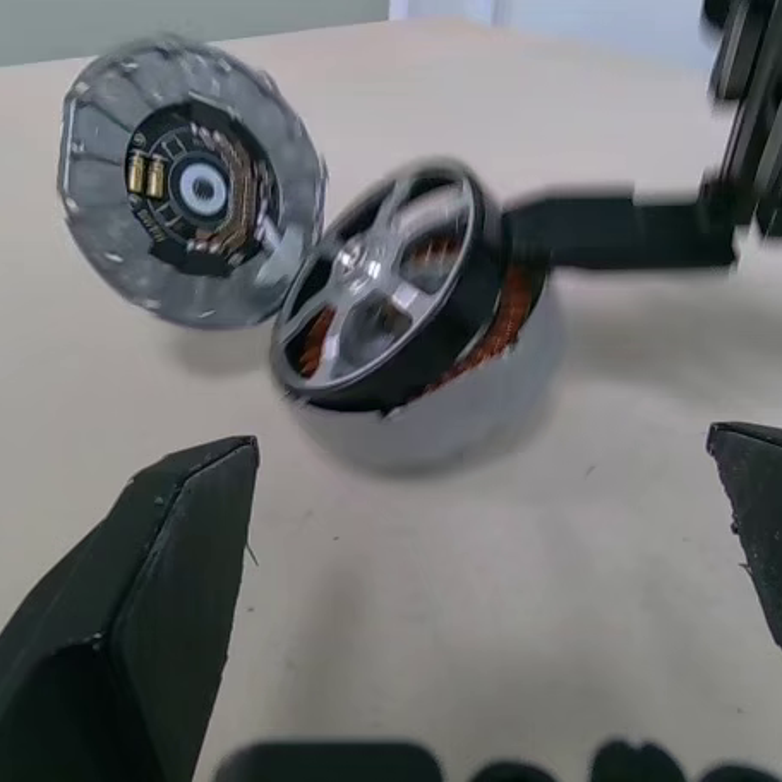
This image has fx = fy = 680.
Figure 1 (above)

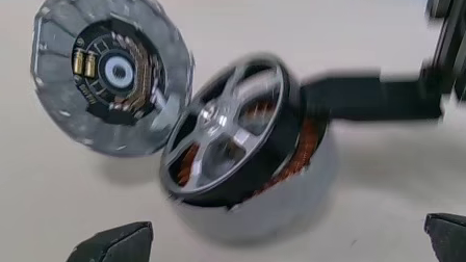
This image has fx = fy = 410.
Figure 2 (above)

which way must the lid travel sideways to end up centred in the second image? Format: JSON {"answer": "right"}
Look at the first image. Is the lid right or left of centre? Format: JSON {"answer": "left"}
